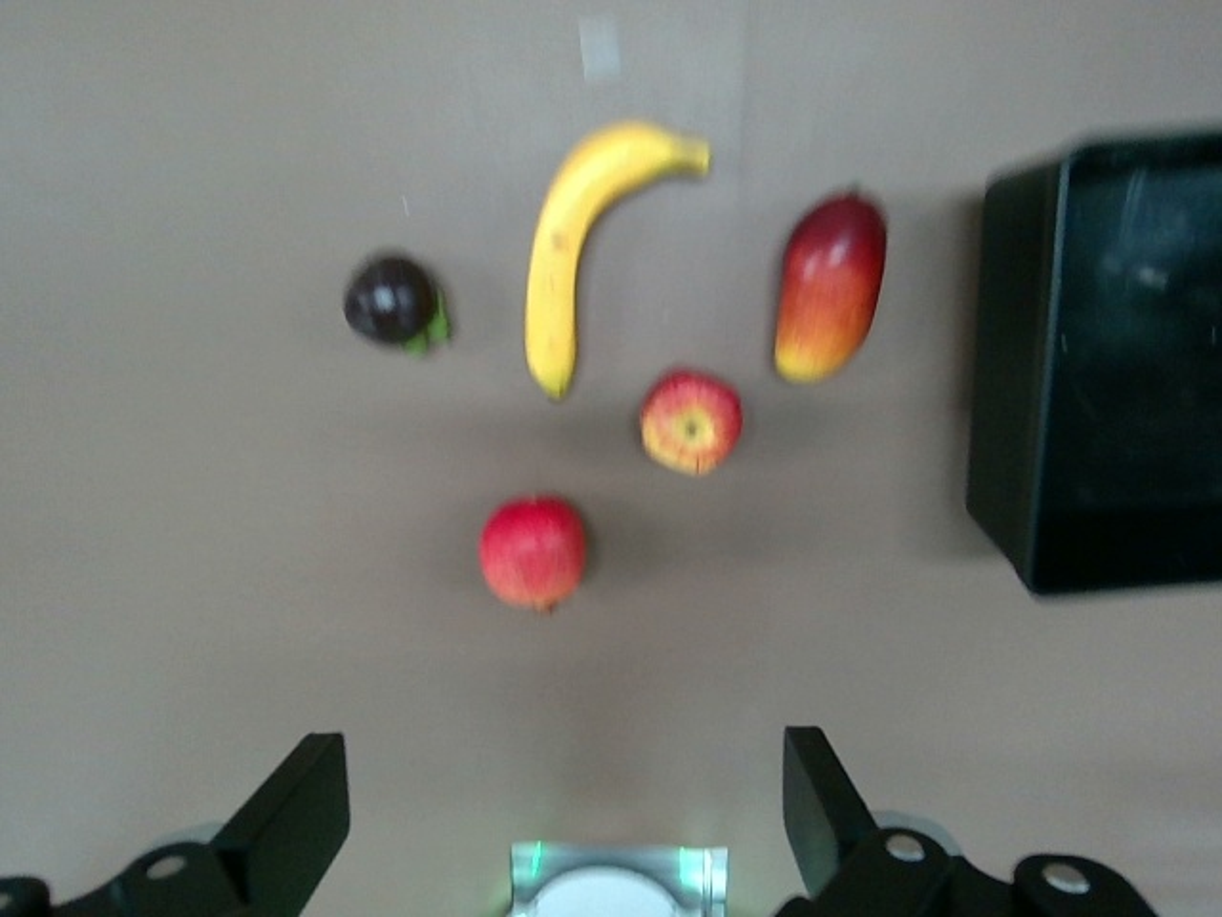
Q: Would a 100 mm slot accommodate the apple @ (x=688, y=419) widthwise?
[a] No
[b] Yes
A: b
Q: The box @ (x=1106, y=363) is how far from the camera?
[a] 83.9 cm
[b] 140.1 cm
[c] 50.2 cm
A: c
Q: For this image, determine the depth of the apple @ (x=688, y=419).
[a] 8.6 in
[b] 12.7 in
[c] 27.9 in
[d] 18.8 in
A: d
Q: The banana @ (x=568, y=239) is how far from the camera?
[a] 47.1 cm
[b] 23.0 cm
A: a
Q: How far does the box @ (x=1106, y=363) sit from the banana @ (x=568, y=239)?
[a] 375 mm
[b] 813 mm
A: a
